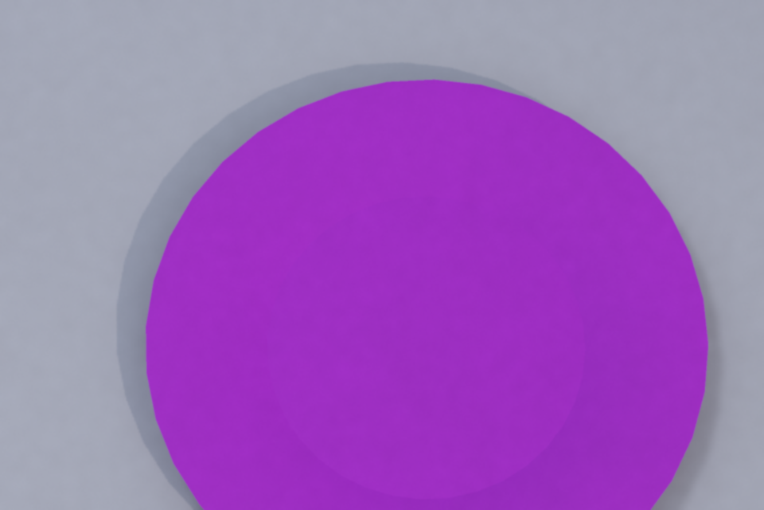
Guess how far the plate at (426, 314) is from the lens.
approx. 33.2 inches
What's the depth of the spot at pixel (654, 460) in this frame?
approx. 32.0 inches
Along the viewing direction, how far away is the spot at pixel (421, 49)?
approx. 34.9 inches
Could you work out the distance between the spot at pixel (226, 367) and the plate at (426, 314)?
approx. 3.1 inches
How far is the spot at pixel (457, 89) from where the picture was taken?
approx. 34.0 inches
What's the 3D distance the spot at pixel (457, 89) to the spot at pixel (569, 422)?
approx. 5.4 inches
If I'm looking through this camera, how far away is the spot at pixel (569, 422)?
approx. 32.6 inches
